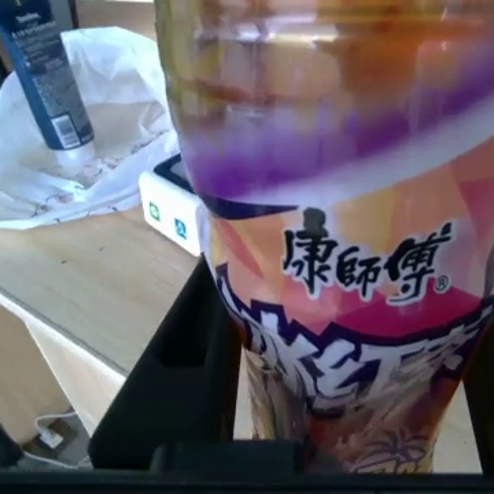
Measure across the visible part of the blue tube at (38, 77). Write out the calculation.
True size ≈ 6.5 cm
Edge pixels: (21, 85), (69, 64)
Size in pixels = √((69 - 21)² + (85 - 64)²) = 52 px
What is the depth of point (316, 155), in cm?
6.1
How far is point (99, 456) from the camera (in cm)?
6.6
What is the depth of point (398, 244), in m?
0.067
